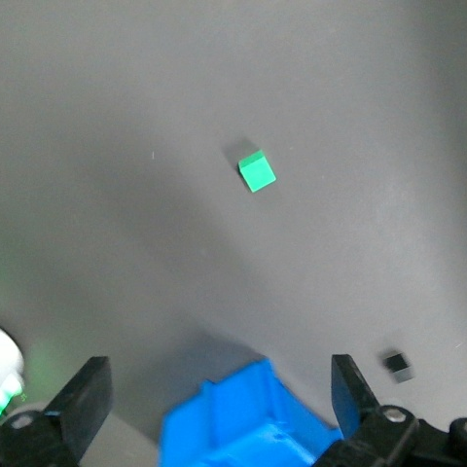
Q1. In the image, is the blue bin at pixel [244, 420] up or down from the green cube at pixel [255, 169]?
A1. Down.

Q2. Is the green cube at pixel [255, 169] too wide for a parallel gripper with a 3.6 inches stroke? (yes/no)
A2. No.

